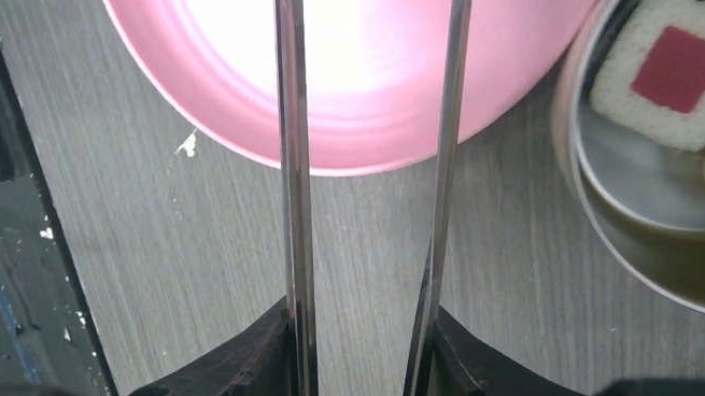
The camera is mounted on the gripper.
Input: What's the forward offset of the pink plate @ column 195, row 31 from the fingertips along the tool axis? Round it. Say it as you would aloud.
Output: five inches
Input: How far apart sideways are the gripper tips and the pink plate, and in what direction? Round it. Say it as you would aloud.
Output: three inches left
